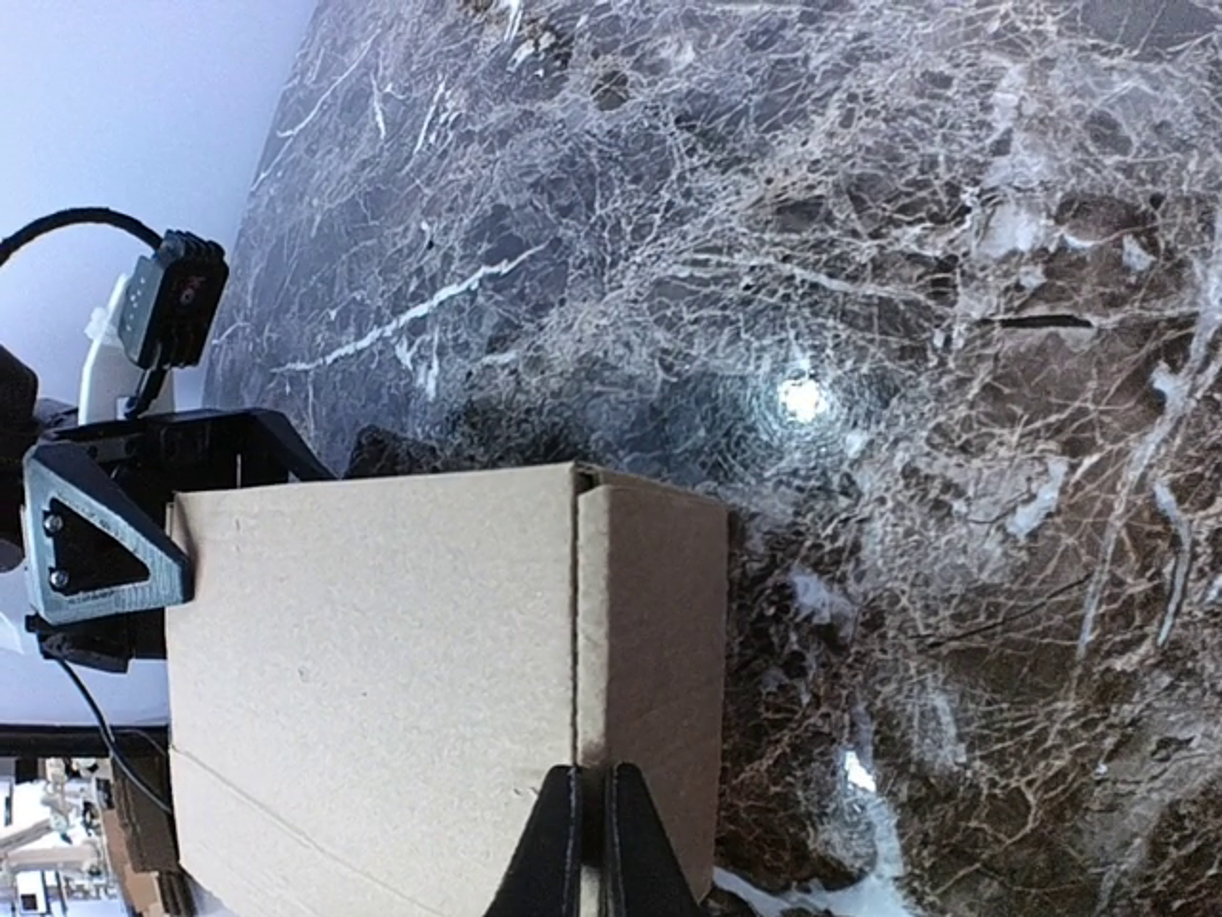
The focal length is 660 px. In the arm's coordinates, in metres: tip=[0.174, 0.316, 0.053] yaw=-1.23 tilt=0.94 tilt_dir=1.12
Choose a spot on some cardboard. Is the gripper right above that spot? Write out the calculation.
Cardboard: at (396, 648)
Spot straight below the gripper: (706, 752)
Error right in the image: about -0.044 m
Error up in the image: about 0.020 m
Image right, in the arm's axes = (cos(yaw), sin(yaw)) = (cos(-1.23), sin(-1.23)) = (0.334, -0.942)
Image up, in the arm's axes = (-sin(yaw), cos(yaw)) = (0.942, 0.334)
Move = error right * image right + error up * image up = -0.044 * (0.334, -0.942) + 0.020 * (0.942, 0.334) = (0.004, 0.048) m
New position = tip + move = (0.174, 0.316) + (0.004, 0.048) = (0.178, 0.364) m
Distance to move = sqrt(0.004^2 + 0.048^2) = 0.048 m
Lined up (within 0.02 m)? 0.048 >= 0.02, so no
